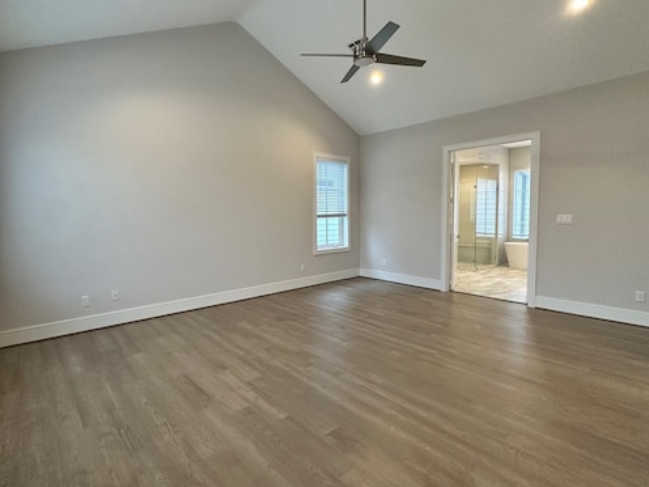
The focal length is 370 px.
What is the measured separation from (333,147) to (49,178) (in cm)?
409

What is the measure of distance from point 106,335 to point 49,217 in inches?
52.6

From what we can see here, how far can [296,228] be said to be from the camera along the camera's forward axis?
5758mm

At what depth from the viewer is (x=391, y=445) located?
2078 millimetres

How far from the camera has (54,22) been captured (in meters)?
3.06

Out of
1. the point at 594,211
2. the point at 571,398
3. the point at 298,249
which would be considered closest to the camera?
the point at 571,398

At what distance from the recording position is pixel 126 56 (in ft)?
12.8

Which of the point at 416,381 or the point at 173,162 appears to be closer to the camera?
the point at 416,381

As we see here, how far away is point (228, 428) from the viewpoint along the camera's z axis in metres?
2.19

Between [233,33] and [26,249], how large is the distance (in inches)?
141

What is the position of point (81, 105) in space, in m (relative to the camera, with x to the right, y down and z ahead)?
(-2.56, -1.45, 3.64)

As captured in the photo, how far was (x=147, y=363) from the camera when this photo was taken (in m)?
3.05

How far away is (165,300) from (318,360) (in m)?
2.28

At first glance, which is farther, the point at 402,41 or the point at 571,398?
the point at 402,41

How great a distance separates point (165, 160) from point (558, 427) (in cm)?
432

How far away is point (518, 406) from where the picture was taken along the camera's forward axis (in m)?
2.49

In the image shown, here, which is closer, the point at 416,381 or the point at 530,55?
the point at 416,381

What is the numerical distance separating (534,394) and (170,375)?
8.56ft

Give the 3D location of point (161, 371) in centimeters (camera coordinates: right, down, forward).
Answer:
(-132, 102, 291)

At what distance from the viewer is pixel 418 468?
1.92 meters

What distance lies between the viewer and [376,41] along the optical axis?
2.98m

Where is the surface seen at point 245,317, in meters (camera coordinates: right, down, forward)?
(-0.95, 0.86, 4.32)

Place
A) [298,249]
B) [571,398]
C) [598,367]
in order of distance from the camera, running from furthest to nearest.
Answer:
[298,249] > [598,367] > [571,398]
